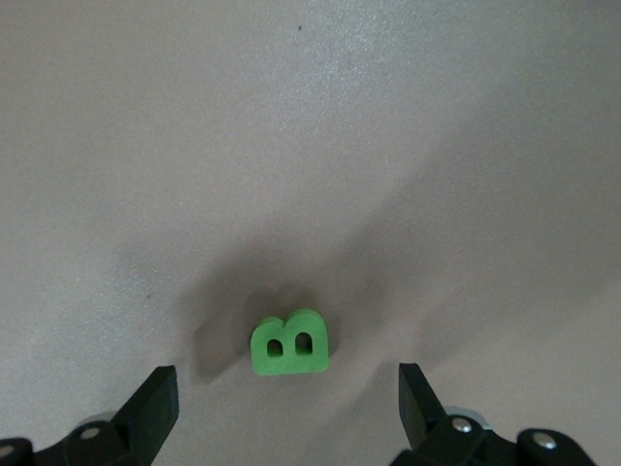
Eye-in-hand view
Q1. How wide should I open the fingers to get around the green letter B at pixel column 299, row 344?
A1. 3.1 cm

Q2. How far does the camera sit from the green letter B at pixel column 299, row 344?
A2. 15.6 cm

